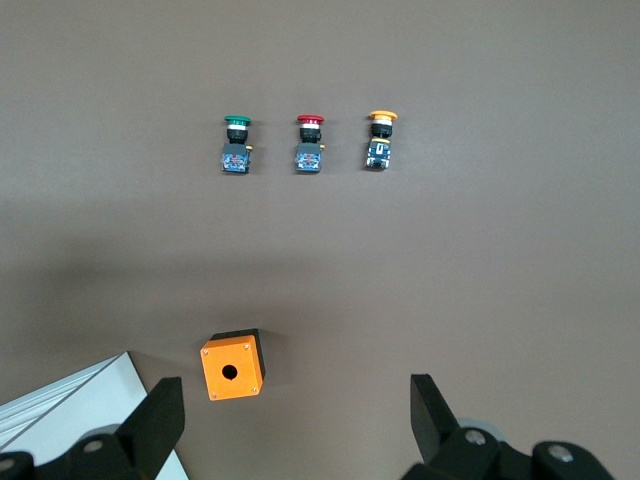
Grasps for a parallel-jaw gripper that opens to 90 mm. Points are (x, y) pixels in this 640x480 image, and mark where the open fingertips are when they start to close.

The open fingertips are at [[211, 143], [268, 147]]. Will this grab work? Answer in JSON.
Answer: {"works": true}

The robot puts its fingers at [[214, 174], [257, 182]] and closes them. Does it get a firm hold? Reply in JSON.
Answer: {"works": false, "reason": "slips"}

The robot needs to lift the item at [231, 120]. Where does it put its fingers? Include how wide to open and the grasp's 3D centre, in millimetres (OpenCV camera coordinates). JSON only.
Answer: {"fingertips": [[220, 143], [260, 148]], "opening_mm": 58, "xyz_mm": [-119, -139, 562]}

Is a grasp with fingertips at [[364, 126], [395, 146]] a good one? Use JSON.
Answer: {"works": true}

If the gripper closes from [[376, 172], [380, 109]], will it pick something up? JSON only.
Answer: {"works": true}

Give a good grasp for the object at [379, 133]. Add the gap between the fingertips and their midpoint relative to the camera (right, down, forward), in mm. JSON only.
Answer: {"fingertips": [[362, 138], [396, 143]], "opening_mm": 50, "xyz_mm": [82, -145, 558]}

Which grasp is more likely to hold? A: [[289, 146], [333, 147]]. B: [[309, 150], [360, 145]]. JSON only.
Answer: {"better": "A", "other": "finger_hits_object"}

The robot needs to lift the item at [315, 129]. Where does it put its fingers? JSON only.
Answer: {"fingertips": [[291, 144], [331, 145]]}

